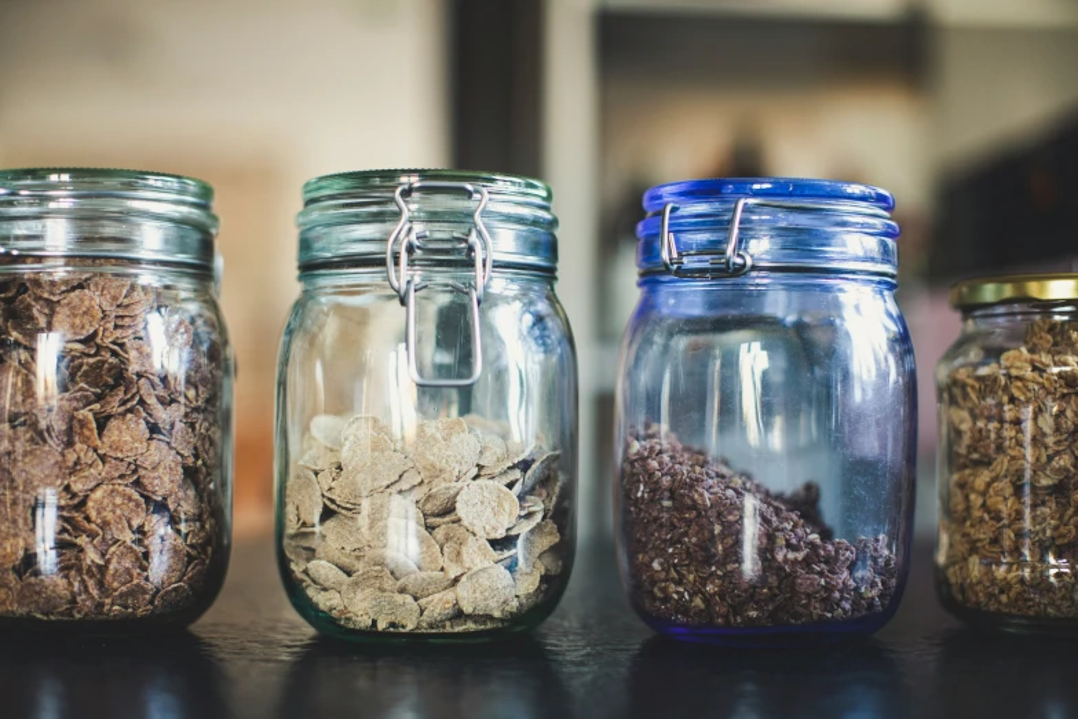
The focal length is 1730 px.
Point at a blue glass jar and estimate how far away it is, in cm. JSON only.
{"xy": [767, 413], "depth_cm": 61.4}
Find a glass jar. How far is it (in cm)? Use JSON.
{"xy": [426, 409], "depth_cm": 61.5}
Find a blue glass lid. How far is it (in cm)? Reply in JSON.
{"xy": [767, 227], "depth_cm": 61.9}
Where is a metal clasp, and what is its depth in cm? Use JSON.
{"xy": [410, 285], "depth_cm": 60.7}
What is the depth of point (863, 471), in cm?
62.0
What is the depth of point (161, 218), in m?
0.64
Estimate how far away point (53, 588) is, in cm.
61.0
